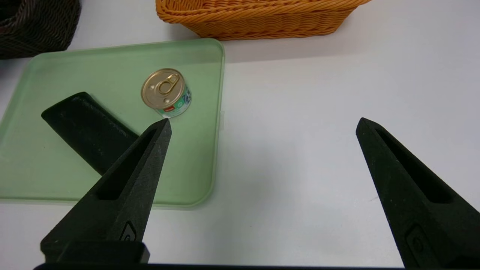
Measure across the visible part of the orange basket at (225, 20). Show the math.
Real size ≈ 24.9 cm
Edge pixels: (162, 20), (343, 20)
Size in the image = 343 - 162 = 181 px
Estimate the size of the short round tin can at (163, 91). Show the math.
Real size ≈ 7.3 cm
Edge pixels: (154, 72), (176, 115)
Size in the image = √((176 - 154)² + (115 - 72)²) = 48 px
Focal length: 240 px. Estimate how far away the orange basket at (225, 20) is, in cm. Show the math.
Distance from the camera = focal length · real size / size in the image = 240 · 24.9 / 181 = 33.0 cm
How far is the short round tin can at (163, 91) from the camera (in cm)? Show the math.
Distance from the camera = focal length · real size / size in the image = 240 · 7.3 / 48 = 36.5 cm
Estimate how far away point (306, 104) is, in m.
0.340
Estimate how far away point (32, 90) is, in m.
0.436
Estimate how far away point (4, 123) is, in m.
0.411
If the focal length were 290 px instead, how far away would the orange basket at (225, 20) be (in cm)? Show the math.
Distance from the camera = focal length · real size / size in the image = 290 · 24.9 / 181 = 39.9 cm
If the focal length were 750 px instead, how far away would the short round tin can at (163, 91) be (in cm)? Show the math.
Distance from the camera = focal length · real size / size in the image = 750 · 7.3 / 48 = 114.1 cm
